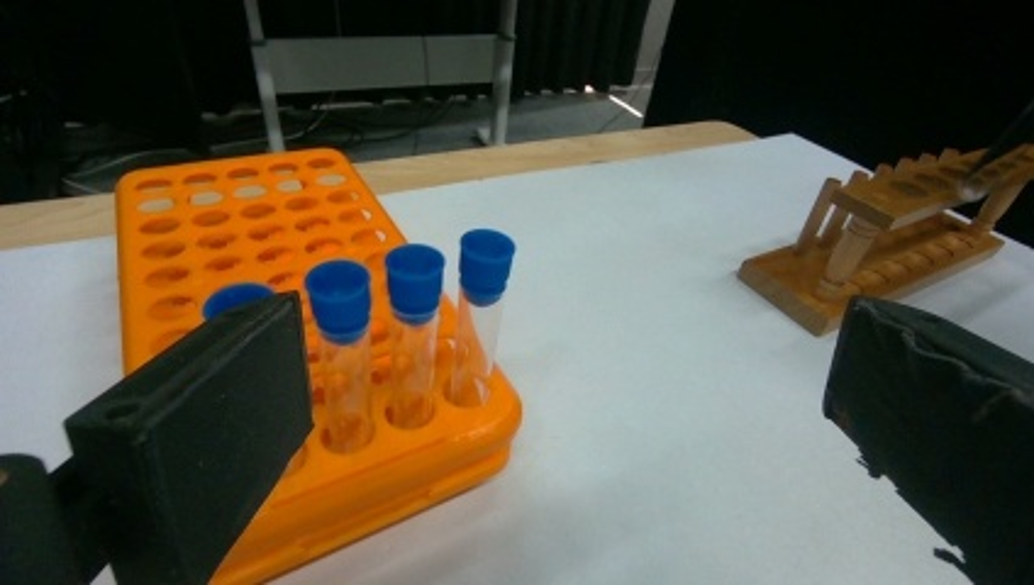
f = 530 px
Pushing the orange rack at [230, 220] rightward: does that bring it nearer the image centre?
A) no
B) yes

B

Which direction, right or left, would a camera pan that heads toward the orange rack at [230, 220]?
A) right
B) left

B

